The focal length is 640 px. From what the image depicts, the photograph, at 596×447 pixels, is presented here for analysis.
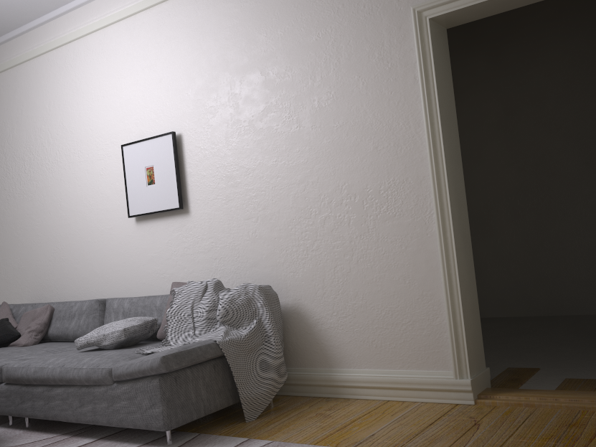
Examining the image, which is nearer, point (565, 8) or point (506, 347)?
point (506, 347)

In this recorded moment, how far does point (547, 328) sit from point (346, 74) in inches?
129

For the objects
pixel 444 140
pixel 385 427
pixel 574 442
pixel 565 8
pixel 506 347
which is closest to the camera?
pixel 574 442

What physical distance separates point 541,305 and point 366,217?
11.5 ft

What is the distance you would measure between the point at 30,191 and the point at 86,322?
167cm

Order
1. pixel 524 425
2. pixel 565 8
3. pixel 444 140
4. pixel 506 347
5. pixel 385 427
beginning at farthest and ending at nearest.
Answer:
pixel 565 8, pixel 506 347, pixel 444 140, pixel 385 427, pixel 524 425

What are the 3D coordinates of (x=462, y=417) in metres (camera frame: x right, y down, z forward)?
(0.85, 1.01, 3.28)

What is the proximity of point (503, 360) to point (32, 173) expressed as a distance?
4332mm

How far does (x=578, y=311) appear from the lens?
6332mm

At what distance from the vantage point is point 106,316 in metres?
4.76

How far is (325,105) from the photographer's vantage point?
400 cm

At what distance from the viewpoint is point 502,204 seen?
674 cm

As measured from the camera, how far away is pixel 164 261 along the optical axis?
16.0ft

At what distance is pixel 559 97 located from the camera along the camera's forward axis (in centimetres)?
638

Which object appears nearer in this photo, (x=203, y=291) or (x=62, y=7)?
(x=203, y=291)

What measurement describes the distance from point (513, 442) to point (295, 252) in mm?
1846

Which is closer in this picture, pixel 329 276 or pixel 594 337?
pixel 329 276

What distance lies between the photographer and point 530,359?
4.56 m

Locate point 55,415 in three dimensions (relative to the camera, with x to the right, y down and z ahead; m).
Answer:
(-1.44, 1.14, 3.79)

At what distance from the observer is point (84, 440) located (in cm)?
365

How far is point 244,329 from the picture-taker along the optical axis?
3.86 m

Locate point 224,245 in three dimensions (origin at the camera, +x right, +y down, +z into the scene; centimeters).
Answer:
(-52, 15, 452)

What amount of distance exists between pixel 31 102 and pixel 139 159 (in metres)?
1.59
